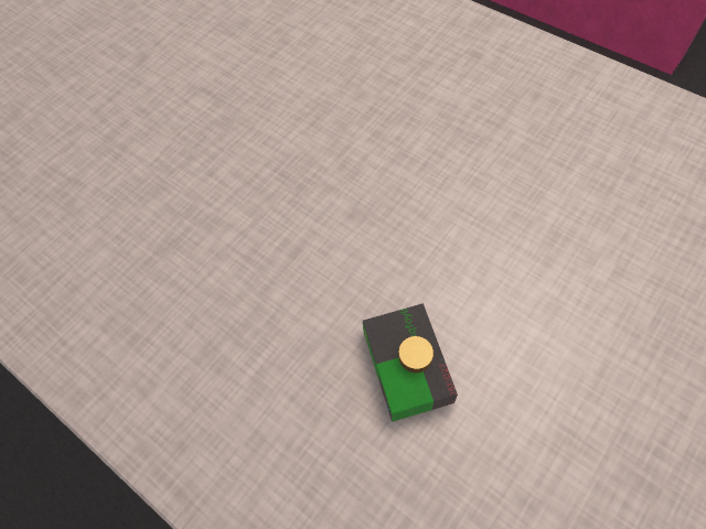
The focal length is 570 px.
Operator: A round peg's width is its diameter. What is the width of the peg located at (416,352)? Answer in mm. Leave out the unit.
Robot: 21
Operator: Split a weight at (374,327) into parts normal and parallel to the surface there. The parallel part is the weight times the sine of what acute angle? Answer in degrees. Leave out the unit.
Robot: 0
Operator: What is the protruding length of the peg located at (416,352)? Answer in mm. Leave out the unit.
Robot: 9
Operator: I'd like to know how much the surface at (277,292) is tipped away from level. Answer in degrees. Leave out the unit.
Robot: 0
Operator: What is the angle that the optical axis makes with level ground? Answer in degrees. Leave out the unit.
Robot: 61
